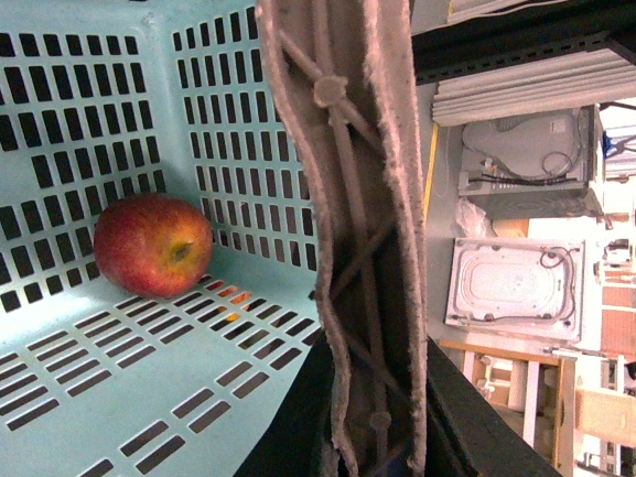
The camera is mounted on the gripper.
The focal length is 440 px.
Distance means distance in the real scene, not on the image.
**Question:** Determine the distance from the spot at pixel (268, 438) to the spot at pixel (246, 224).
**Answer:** 0.280 m

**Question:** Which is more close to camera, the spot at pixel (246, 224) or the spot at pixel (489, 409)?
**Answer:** The spot at pixel (489, 409)

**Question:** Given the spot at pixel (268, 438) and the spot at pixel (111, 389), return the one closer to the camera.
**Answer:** The spot at pixel (268, 438)

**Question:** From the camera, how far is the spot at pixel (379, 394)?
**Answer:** 0.071 m

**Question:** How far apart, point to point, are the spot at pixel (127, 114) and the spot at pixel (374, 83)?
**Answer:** 0.296 m

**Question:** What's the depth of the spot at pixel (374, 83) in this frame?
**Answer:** 0.068 m

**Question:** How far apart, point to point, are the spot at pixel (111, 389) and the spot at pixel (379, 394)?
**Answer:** 0.225 m

